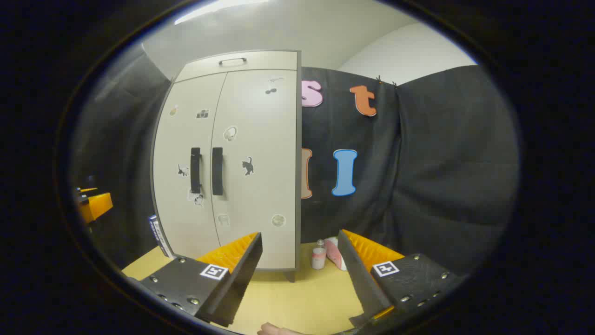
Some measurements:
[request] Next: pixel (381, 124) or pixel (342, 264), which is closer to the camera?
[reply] Out of pixel (381, 124) and pixel (342, 264), closest to the camera is pixel (342, 264).
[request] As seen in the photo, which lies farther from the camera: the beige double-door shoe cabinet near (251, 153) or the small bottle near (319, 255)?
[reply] Between the beige double-door shoe cabinet near (251, 153) and the small bottle near (319, 255), the greater distance from the camera belongs to the small bottle.
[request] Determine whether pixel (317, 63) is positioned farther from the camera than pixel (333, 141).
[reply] Yep
